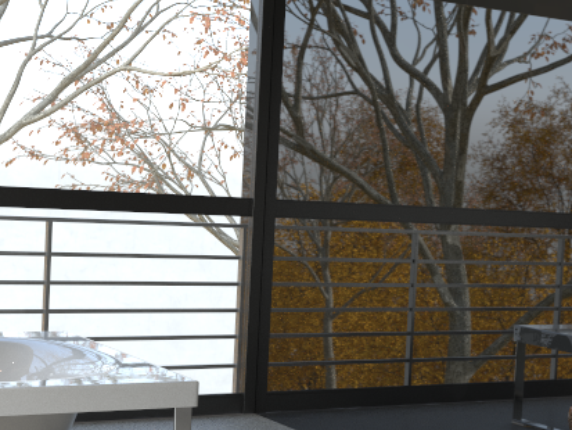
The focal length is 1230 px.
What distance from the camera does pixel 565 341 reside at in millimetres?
4132

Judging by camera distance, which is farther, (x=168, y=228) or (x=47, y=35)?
(x=47, y=35)

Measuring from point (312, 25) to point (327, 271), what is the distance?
116 cm

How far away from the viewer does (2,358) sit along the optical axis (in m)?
4.73

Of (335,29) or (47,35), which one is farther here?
(47,35)

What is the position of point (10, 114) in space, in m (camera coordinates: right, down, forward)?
(-1.61, -0.58, 7.28)

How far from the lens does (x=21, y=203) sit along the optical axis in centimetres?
561

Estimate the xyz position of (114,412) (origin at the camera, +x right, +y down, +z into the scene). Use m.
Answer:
(-0.81, 0.94, 5.85)

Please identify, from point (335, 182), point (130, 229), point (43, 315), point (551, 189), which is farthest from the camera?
point (43, 315)

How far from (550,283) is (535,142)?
51 cm

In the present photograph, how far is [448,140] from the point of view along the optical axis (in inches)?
188

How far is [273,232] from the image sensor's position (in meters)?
6.07

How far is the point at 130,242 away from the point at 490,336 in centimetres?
361

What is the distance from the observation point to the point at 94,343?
4758 mm

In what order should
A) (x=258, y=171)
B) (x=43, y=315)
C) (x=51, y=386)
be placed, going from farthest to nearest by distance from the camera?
(x=43, y=315) → (x=258, y=171) → (x=51, y=386)

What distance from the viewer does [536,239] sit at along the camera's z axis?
4.29 m

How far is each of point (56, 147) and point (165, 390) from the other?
3.85m

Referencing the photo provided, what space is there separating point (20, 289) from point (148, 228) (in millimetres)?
968

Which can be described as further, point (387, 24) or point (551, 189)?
point (387, 24)

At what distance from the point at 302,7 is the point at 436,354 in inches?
76.6

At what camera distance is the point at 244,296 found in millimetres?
10316

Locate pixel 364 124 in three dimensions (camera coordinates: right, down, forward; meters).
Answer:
(0.34, -0.39, 5.34)

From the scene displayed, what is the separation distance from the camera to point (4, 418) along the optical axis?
3.88 metres
